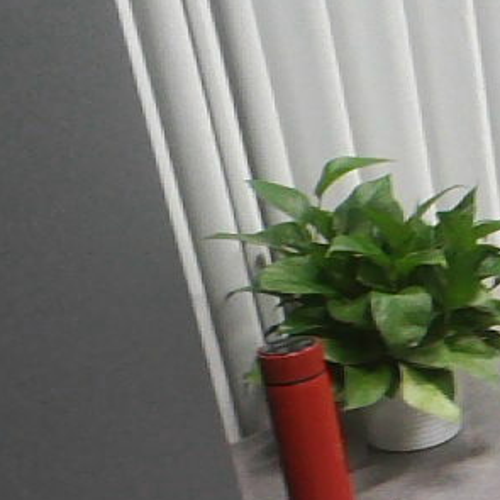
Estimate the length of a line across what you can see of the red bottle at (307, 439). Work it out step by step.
Actual span ≈ 6.4 cm
Opposite edges: (279, 446), (342, 432)
Span in the image = √((342 - 279)² + (446 - 432)²) = 65 px
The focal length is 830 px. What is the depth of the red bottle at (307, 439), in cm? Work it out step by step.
Depth = focal length · actual span / span in the image = 830 · 6.4 / 65 = 81.7 cm
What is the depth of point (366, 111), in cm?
124.1
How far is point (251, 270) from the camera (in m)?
1.153
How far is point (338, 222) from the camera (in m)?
1.038
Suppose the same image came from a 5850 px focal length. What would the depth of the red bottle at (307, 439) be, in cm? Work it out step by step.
Depth = focal length · actual span / span in the image = 5850 · 6.4 / 65 = 576.0 cm
